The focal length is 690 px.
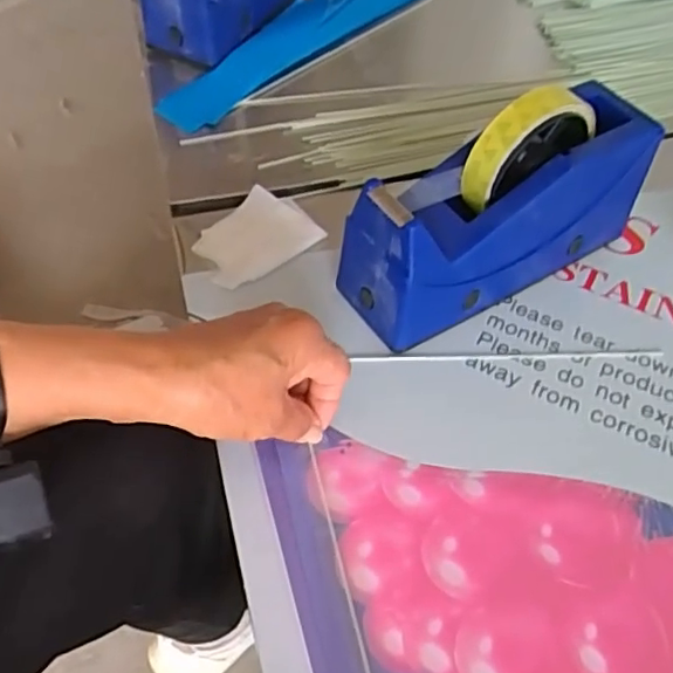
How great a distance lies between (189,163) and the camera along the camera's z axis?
0.534 meters

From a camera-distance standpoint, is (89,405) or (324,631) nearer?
(89,405)

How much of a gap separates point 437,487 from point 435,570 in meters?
0.045

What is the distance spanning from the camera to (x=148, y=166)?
1133 millimetres

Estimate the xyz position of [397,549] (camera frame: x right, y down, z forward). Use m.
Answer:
(0.032, 0.111, 0.361)

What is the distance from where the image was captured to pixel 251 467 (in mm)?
370

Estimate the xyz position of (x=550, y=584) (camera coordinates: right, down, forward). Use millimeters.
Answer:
(110, 127, 352)

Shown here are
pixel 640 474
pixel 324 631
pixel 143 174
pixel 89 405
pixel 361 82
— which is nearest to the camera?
pixel 89 405

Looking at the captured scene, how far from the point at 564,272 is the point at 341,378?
202mm

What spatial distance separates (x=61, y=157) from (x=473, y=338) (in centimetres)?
99.4

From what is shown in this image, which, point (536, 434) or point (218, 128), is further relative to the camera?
point (218, 128)

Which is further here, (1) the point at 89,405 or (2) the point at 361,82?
(2) the point at 361,82

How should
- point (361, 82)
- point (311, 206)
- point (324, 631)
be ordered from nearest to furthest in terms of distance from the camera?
point (324, 631) → point (311, 206) → point (361, 82)

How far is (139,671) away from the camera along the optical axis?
28.63 inches

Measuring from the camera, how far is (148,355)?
0.995ft

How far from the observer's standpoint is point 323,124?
561 millimetres

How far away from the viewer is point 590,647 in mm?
334

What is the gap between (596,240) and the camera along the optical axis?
1.561ft

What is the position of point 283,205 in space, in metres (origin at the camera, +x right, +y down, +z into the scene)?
(-0.038, -0.095, 0.504)

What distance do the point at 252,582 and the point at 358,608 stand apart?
0.055 meters

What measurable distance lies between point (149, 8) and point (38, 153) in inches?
28.79

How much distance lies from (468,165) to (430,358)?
0.391 feet

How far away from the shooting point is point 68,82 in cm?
131.6
